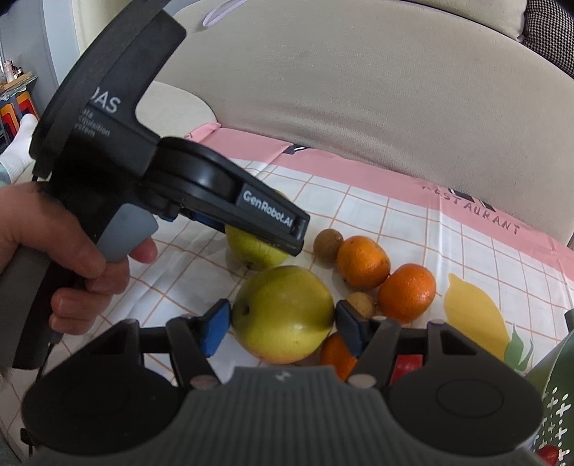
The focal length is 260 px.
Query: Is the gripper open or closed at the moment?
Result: The gripper is closed around a round green fruit.
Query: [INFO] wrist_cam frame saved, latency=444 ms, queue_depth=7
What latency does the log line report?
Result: The log line reports a latency of 444 ms.
Query: Measure the surface at (365,228) to the spot at (327,243), straight line. Answer in a sentence.
Result: Taking depth into account, the surface at (365,228) and the spot at (327,243) are 0.061 m apart.
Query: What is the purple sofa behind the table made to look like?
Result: The sofa behind the table isn't purple; it is a pale beige or grey color.
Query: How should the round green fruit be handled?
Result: Grip it gently around its sides.
